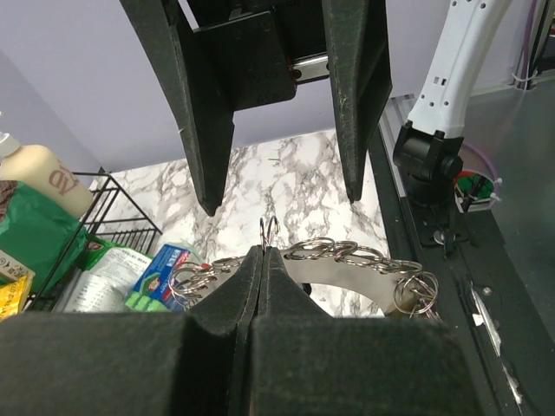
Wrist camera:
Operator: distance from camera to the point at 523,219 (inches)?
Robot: 19.9 in
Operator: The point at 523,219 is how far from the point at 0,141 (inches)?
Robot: 30.1 in
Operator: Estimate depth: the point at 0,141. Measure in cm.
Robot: 46.7 cm
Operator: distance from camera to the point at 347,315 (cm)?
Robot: 48.6 cm
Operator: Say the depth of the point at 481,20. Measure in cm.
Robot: 38.1 cm
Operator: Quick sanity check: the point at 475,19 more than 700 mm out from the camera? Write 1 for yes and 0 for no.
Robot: 0
